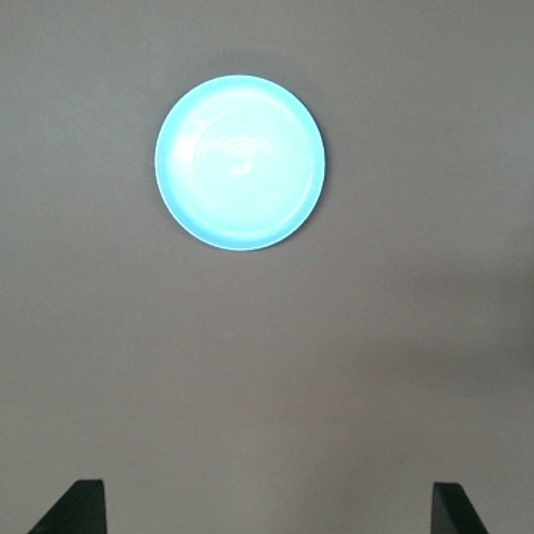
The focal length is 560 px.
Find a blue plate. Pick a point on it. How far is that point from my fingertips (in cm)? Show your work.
Where the fingertips would meet: at (268, 513), depth ~ 16.4 cm
Blue plate: at (239, 147), depth ~ 60.0 cm
Forward = object depth - fingertip depth = 60.0 - 16.4 = 43.6 cm
Right of the fingertips ~ -5.9 cm
Down from the fingertips ~ -23.2 cm
Total distance = sqrt(forward**2 + right**2 + down**2) = sqrt(43.6**2 + (-5.9)**2 + (-23.2)**2) = 49.7 cm
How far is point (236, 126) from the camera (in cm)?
59.5
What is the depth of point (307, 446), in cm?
67.3
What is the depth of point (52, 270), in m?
0.642
